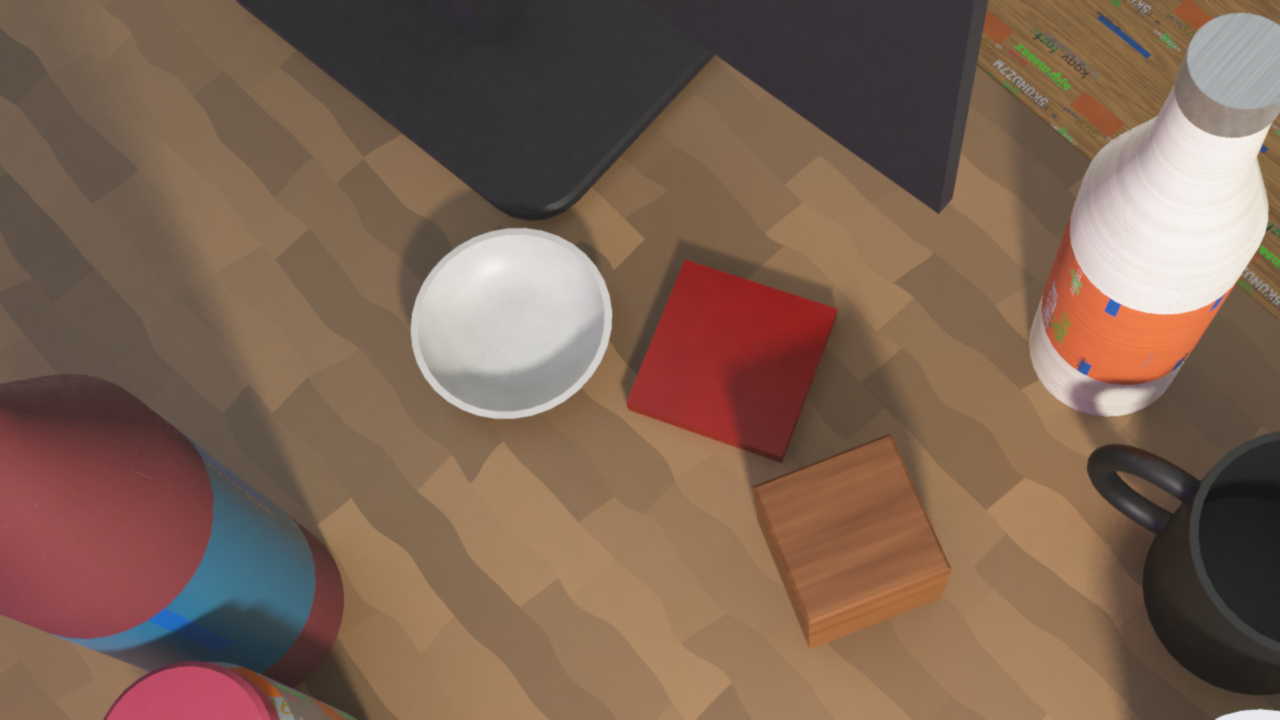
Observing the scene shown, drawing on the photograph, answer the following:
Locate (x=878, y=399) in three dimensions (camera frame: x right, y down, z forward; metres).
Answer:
(0.098, 0.016, 0.658)

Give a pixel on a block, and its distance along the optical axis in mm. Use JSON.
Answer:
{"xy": [851, 540], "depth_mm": 584}

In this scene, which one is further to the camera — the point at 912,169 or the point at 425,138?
the point at 425,138

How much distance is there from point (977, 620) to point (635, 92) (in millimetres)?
270

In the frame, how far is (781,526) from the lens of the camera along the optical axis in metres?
0.588

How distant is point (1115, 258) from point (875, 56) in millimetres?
102

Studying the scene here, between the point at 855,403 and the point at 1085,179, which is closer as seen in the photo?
the point at 1085,179

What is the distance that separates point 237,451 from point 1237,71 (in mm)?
430

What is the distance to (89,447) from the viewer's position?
1.491 ft

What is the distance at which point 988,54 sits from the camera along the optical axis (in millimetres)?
1649

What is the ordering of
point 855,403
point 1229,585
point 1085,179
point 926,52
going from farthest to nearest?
point 855,403
point 1229,585
point 1085,179
point 926,52

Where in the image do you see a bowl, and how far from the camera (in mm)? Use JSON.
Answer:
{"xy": [511, 323], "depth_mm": 682}

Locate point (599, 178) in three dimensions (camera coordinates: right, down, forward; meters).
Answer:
(-0.018, -0.080, 0.703)

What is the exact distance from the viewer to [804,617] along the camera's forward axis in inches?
22.94

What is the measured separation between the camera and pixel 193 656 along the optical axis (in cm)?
55.4

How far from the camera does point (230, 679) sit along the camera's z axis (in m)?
0.506

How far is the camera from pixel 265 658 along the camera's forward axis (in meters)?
0.597

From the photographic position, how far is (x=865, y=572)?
579 mm

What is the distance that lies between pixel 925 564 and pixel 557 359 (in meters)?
0.184
